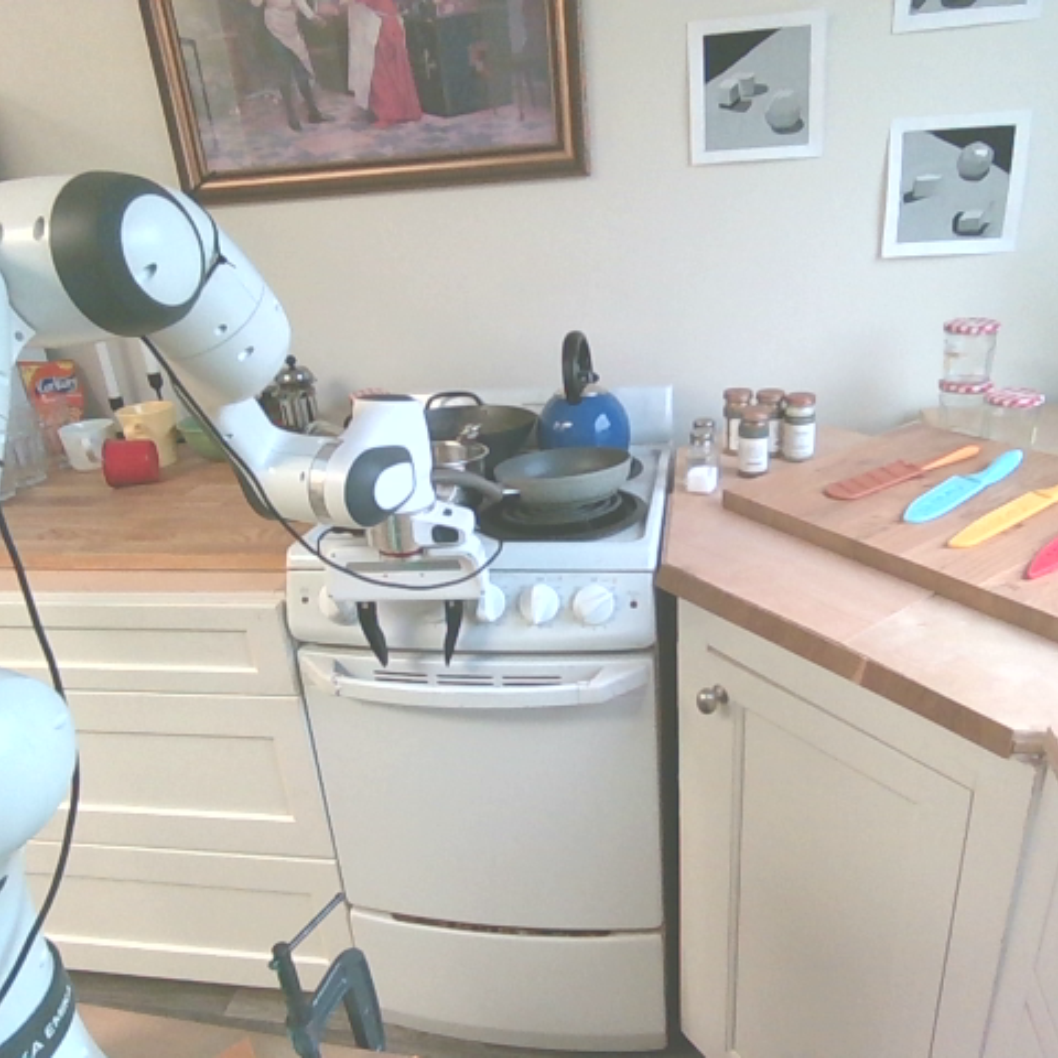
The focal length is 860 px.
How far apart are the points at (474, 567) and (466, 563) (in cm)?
1.2
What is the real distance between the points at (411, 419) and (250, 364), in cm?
26.6
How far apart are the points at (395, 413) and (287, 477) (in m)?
0.14
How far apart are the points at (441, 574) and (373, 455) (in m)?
0.20
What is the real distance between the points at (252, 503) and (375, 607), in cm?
21.4
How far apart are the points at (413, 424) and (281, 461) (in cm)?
15.0
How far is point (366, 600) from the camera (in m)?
1.07
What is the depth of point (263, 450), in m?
0.92
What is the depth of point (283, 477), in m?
0.91
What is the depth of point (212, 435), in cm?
86.4
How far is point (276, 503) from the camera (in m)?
0.93
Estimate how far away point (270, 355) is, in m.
0.73
